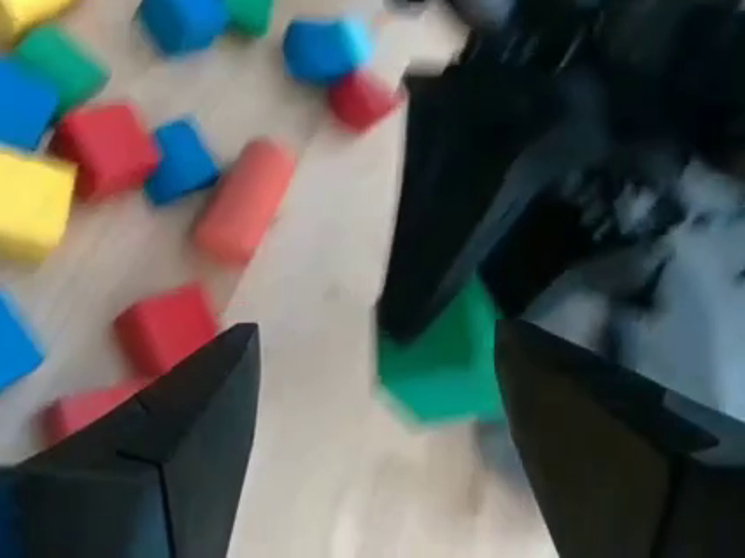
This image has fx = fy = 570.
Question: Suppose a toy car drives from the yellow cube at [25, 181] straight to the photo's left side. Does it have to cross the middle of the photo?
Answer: No.

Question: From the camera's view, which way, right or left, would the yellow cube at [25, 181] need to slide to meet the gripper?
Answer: Right.

